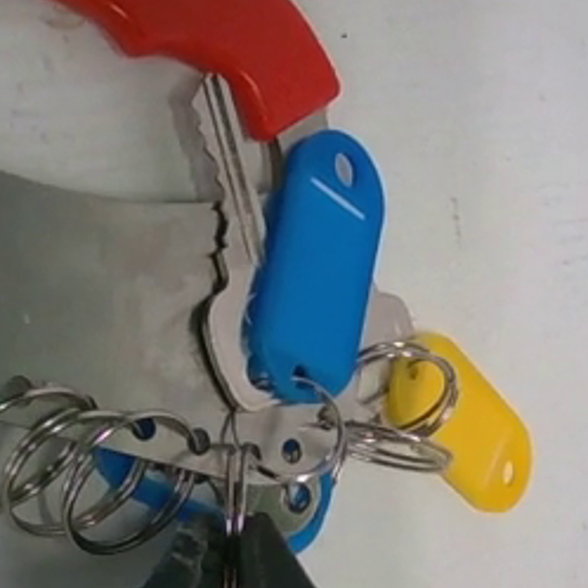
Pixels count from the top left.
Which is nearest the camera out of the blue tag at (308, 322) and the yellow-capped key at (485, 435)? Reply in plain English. Looks like the blue tag.
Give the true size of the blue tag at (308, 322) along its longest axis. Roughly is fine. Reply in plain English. I'd say 48 millimeters.
